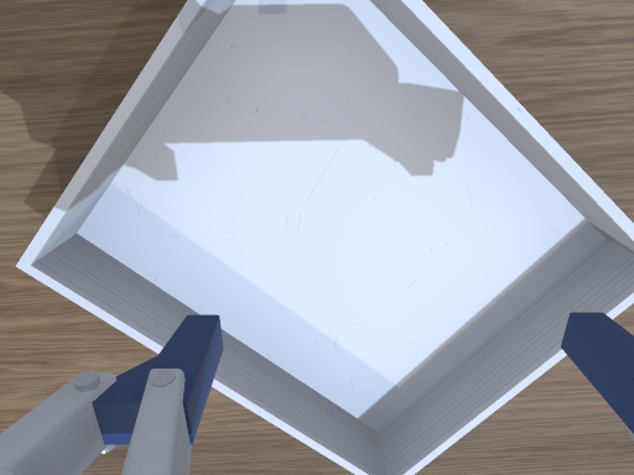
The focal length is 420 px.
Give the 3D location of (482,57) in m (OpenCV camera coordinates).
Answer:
(0.062, -0.067, 0.155)

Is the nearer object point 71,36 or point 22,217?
point 71,36

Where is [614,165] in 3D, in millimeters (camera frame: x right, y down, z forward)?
(122, -30, 171)

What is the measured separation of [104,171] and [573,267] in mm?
195

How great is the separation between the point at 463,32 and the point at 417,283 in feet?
0.335

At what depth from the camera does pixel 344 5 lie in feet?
0.478

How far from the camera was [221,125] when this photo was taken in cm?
16.0

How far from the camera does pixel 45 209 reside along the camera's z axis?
175 millimetres

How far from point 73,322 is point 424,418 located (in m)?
0.172

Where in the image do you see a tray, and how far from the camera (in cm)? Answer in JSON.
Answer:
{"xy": [338, 224], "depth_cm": 17.6}

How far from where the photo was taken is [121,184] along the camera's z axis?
16.8 centimetres

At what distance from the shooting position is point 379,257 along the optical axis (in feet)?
0.596

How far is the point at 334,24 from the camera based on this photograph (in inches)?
5.81

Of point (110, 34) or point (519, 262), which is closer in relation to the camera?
point (110, 34)

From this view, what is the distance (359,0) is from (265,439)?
21.2 centimetres

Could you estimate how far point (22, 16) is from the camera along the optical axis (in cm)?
14.8

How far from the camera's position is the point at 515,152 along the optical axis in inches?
6.52
